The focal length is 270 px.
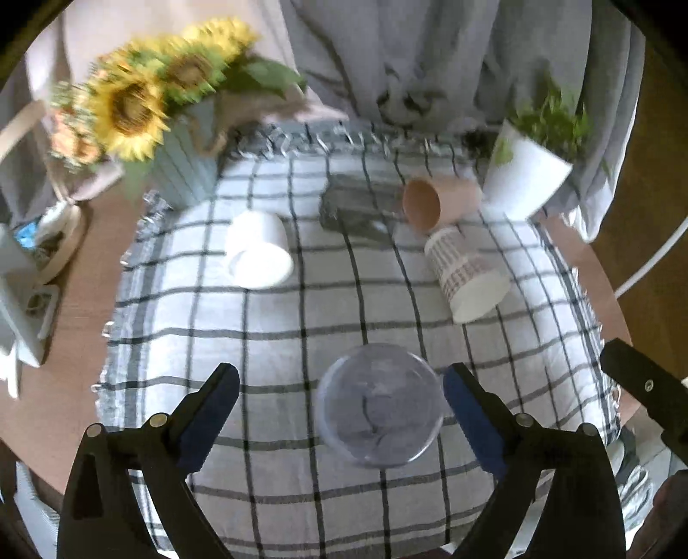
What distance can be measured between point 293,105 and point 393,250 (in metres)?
0.346

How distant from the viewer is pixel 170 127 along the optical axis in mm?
202

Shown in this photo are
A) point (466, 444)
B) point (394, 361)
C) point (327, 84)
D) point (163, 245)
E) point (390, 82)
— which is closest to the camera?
point (394, 361)

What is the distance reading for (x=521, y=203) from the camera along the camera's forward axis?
35.4 centimetres

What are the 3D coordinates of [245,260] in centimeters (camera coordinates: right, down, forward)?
(-9.2, -3.0, 23.9)

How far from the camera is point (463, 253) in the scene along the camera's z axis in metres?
0.253

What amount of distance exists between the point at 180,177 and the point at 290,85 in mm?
197

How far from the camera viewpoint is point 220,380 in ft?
0.303

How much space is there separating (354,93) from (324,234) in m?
0.284

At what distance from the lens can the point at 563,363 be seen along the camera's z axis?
0.835 ft

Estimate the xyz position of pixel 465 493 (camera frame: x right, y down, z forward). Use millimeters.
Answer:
(122, 197, 181)

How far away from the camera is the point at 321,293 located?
28.1 cm

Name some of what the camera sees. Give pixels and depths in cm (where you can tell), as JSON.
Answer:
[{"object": "patterned paper cup", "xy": [467, 273], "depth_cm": 23.9}, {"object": "clear plastic cup", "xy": [381, 406]}, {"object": "checked cloth", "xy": [280, 318], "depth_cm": 26.1}, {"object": "white cup", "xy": [260, 250], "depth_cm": 23.5}, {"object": "white potted plant", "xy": [529, 168], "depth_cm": 29.2}, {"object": "dark glass cup", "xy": [353, 209]}]

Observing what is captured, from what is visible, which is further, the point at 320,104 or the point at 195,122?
the point at 320,104

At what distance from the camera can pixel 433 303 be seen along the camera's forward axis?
286 mm

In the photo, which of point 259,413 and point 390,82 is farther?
point 390,82

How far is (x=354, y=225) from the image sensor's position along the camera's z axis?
1.067ft

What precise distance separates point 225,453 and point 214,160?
373 millimetres
